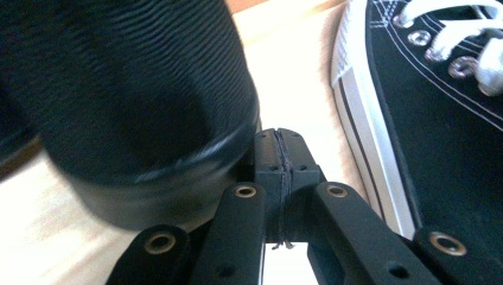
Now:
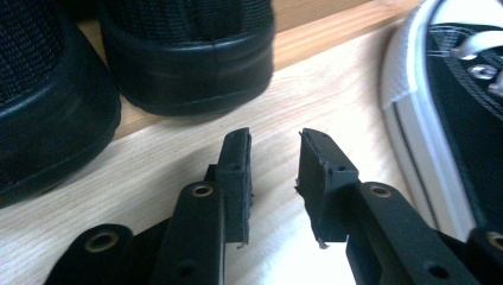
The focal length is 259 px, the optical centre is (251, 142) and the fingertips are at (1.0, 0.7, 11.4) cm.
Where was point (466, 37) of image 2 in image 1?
[405, 4]
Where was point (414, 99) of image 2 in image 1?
[355, 72]
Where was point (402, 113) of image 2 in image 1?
[346, 88]
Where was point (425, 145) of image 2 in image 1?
[366, 121]
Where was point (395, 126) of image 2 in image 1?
[342, 102]
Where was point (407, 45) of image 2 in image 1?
[350, 19]
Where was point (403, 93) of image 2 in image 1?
[346, 67]
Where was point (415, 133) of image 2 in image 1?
[358, 108]
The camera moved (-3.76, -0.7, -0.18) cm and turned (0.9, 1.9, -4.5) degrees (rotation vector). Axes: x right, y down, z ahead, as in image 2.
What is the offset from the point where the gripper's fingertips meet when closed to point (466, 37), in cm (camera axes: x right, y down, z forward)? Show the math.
In image 1: (405, 4)
Lens distortion: small
With the camera's turn undone = (405, 4) rotated by (-0.9, -1.9, 4.5) degrees = (402, 24)
Disparity in x = 402 − 466 = -64 px
Pixels from centre = 402 − 251 = 151 px
Depth = (focal length × move right − pixels from centre × move ahead) / disparity = (259 × (-3.76) − 151 × (-0.18)) / (-64) = (-973.84 − (-27.18)) / (-64) = -946.66 / (-64) = 14.8 cm
Right of the camera ≈ 12.5 cm
Down from the camera ≈ -6.1 cm
From the fingertips = (right, down, depth) − fingertips = (12.5, -6.1, 14.8) − (1.0, 0.7, 11.4) = (11.5, -6.8, 3.4) cm
Between the fingers? no
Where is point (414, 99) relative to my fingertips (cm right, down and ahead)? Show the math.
In image 1: (355, 72)
Lens distortion: small
With the camera's turn undone = (355, 72) rotated by (-0.9, -1.9, 4.5) degrees = (350, 85)
Disparity in x = 350 − 414 = -64 px
Pixels from centre = 350 − 251 = 99 px
Depth = (focal length × move right − pixels from centre × move ahead) / disparity = (259 × (-3.76) − 99 × (-0.18)) / (-64) = (-973.84 − (-17.82)) / (-64) = -956.02 / (-64) = 14.9 cm
Right of the camera = (x − centre x) × depth / focal length = (414 − 251) × 14.9 / 259 = 9.4 cm
Down from the camera = (y − centre y) × depth / focal length = (99 − 142) × 14.9 / 259 = -2.5 cm
From the fingertips = (right, down, depth) − fingertips = (9.4, -2.5, 14.9) − (1.0, 0.7, 11.4) = (8.4, -3.2, 3.5) cm
Between the fingers? no
